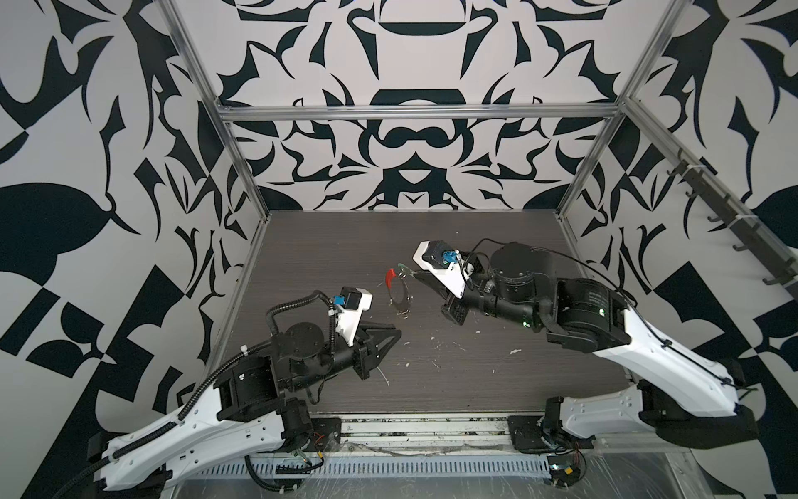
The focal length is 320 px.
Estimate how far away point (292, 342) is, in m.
0.439
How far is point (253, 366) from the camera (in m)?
0.473
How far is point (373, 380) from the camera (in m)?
0.837
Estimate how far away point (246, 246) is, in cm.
118.2
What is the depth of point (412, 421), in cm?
78.1
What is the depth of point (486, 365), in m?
0.858
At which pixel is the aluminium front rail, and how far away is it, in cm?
(482, 430), 76.5 cm
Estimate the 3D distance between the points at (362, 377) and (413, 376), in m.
0.362
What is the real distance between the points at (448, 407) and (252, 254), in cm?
85.1
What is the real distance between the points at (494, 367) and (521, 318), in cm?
50.8
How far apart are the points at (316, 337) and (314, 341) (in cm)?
0.7
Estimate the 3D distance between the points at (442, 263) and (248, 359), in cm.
33.1
